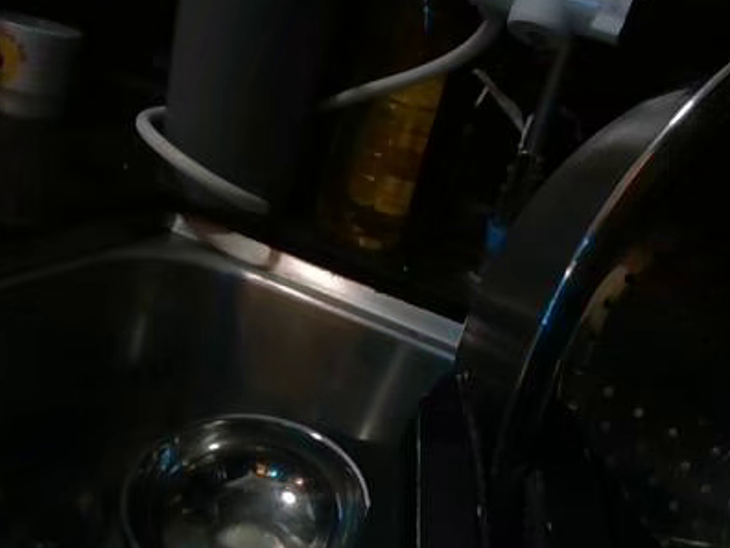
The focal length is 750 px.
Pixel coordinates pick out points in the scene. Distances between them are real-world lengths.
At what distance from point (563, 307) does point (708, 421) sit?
0.325 feet

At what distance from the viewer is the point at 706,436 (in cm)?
15.6

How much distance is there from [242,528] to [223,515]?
0.016m

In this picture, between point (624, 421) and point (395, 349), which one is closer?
point (624, 421)

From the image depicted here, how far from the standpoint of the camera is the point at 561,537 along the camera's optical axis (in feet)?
0.227

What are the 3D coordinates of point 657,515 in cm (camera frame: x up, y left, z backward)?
(-5.1, -6.2, -15.3)

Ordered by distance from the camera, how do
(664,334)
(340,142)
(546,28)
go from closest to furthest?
(664,334) < (546,28) < (340,142)

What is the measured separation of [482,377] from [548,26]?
0.992ft

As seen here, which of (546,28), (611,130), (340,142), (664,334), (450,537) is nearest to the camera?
(450,537)

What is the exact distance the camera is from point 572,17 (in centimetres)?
35.0

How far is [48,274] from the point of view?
49.7cm

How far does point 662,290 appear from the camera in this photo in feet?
0.476

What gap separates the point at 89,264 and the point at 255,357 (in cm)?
13.7

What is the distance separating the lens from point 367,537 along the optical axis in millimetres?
74

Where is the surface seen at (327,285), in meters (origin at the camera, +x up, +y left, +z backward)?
(-0.008, 0.028, -0.575)

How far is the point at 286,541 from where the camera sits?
1.716 feet

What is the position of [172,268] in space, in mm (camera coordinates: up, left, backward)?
(4, 142, -569)

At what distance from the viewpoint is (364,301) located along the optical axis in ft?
1.848

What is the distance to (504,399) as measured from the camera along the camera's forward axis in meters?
0.081

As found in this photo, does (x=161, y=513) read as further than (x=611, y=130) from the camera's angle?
Yes

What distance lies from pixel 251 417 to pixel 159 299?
11.1 centimetres

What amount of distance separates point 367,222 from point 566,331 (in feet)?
1.768

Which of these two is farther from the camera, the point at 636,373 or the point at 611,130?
the point at 636,373
